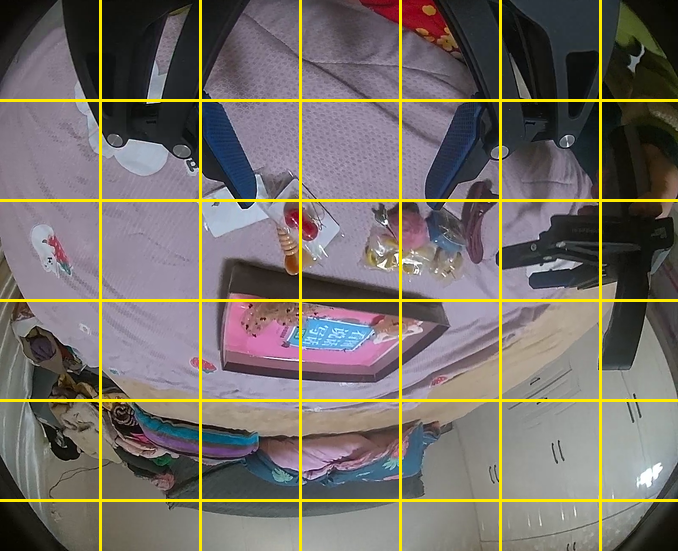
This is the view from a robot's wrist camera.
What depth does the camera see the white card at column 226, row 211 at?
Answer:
about 8.4 in
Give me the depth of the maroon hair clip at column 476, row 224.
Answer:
about 10.2 in
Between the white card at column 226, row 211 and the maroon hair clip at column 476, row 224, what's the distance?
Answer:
about 10.1 in
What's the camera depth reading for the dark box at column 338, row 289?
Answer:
about 12.1 in
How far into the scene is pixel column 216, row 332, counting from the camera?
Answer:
about 14.2 in
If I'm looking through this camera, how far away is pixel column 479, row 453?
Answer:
about 77.8 in
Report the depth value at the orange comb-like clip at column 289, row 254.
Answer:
about 9.8 in
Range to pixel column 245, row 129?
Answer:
about 6.7 in
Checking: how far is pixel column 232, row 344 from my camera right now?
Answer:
about 15.6 in
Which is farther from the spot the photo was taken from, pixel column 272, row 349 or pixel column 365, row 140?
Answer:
pixel column 272, row 349
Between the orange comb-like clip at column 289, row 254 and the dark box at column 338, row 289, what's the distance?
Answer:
about 3.3 in
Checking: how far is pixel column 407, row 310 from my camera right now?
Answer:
about 13.1 in
